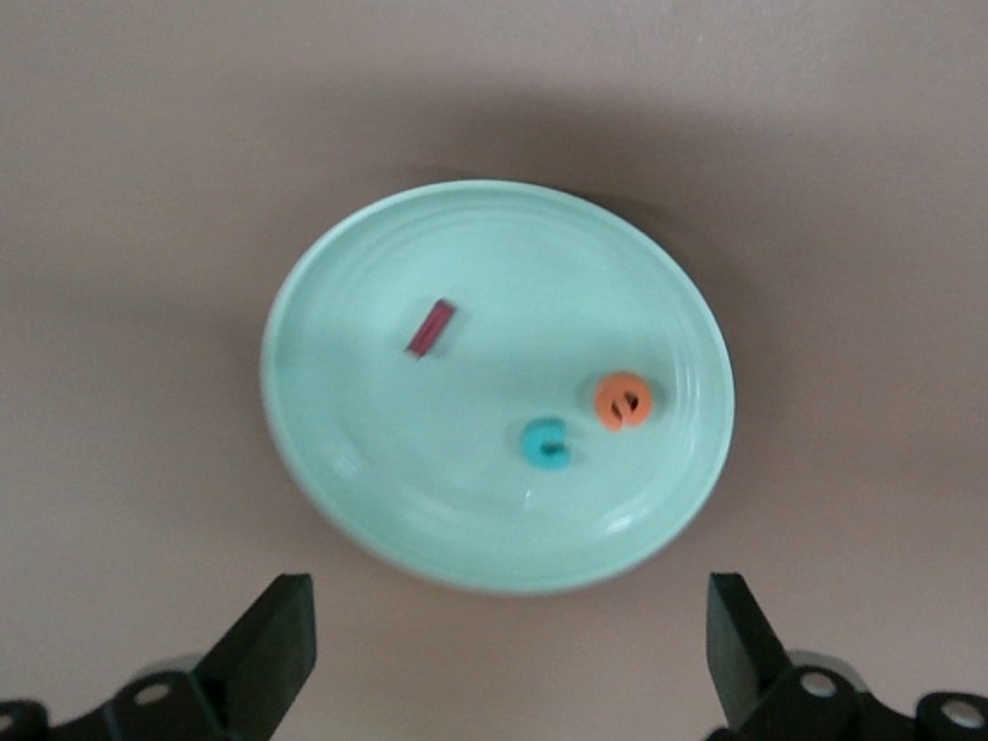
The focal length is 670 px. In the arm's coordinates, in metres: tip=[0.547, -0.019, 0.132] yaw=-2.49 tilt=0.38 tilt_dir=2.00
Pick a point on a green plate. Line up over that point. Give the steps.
Green plate: pixel (402, 440)
Where the gripper would land: (558, 337)
Gap right in the image ≈ -0.074 m
Gap up in the image ≈ -0.054 m
Image right, in the arm's axes = (cos(yaw), sin(yaw)) = (cos(-2.49), sin(-2.49)) = (-0.795, -0.606)
Image up, in the arm's axes = (-sin(yaw), cos(yaw)) = (0.606, -0.795)
Move = gap right × image right + gap up × image up = -0.074 × (-0.795, -0.606) + (-0.054) × (0.606, -0.795) = (0.026, 0.088) m
Target = tip + move = (0.547, -0.019) + (0.026, 0.088) = (0.573, 0.069) m
Distance to move = √(0.026² + 0.088²) = 0.092 m
Lined up before moving (within 0.02 m)? 0.092 ≥ 0.02, so no
